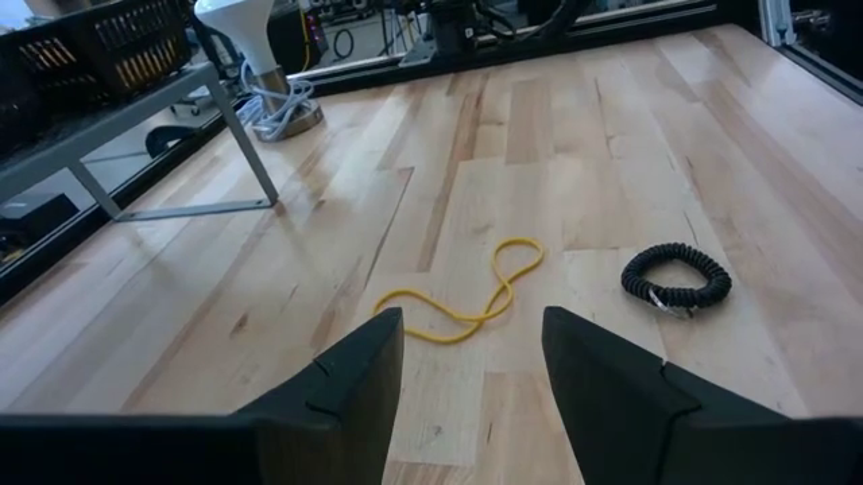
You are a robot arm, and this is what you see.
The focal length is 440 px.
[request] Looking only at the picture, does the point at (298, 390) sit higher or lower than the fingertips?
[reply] Lower.
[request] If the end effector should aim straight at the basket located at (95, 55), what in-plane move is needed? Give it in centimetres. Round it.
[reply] Left: 23 centimeters, up: 8 centimeters.
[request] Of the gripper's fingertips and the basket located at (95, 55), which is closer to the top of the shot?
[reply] The basket located at (95, 55).
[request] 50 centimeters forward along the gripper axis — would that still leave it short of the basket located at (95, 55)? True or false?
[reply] False.
